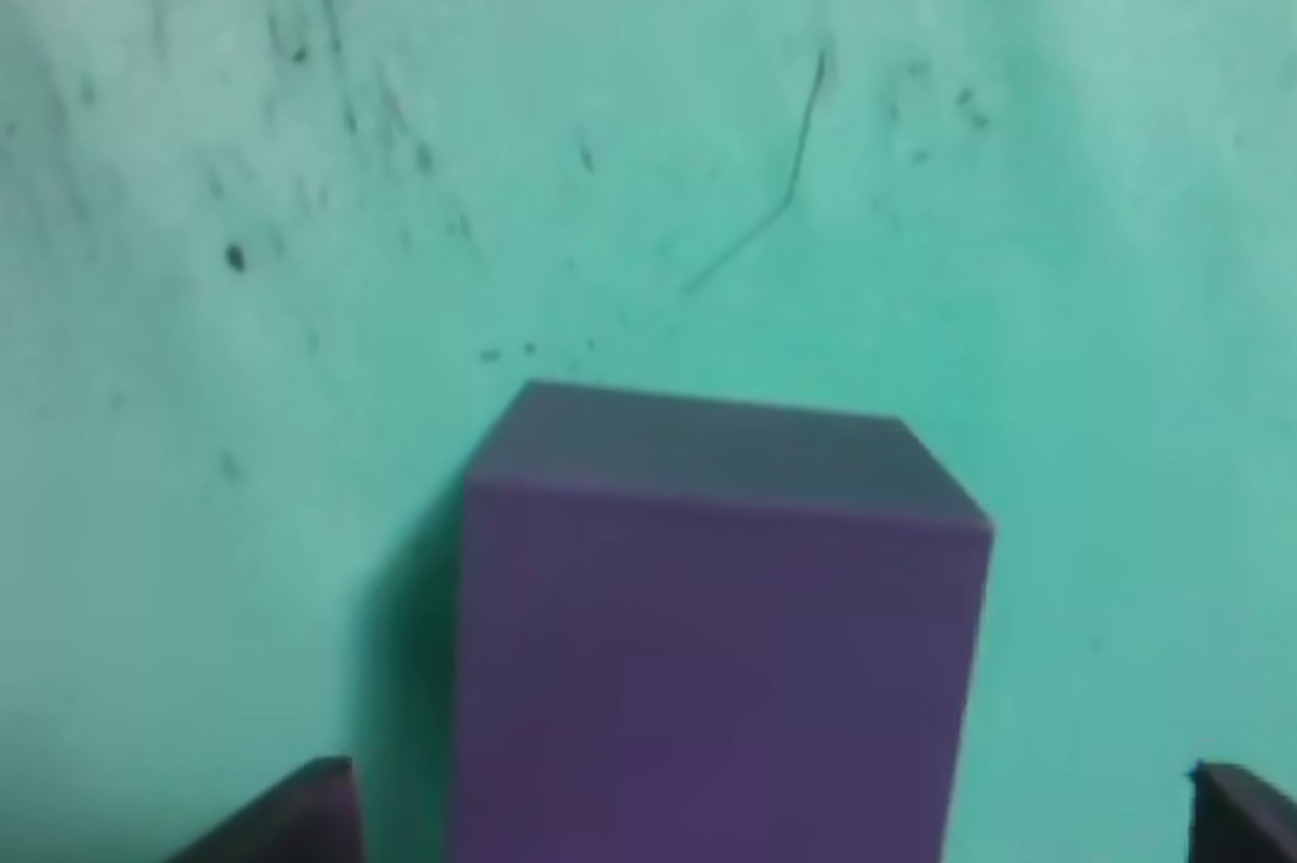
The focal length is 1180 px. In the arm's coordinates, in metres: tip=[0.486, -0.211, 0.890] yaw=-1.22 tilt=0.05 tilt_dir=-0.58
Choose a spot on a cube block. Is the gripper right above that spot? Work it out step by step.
Cube block: pixel (700, 729)
Where the gripper would land: (763, 727)
Error right in the picture ~ -0.006 m
Error up in the picture ~ 0.000 m
Picture right, in the arm's axes = (cos(yaw), sin(yaw)) = (cos(-1.22), sin(-1.22)) = (0.344, -0.939)
Picture up, in the arm's axes = (-sin(yaw), cos(yaw)) = (0.939, 0.344)
Move = error right * picture right + error up * picture up = -0.006 * (0.344, -0.939) + 0.000 * (0.939, 0.344) = (-0.002, 0.006) m
New position = tip + move = (0.486, -0.211) + (-0.002, 0.006) = (0.484, -0.205) m
Distance to move = sqrt((-0.002)**2 + 0.006**2) = 0.006 m
Lined up (within 0.02 m)? 0.006 < 0.02, so yes
